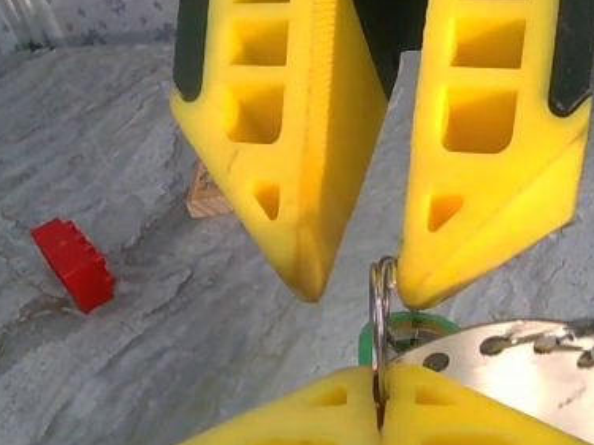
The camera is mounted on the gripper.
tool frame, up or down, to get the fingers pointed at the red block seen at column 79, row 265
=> down
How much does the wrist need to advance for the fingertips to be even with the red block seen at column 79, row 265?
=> around 22.9 centimetres
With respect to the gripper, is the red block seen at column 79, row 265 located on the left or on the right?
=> left
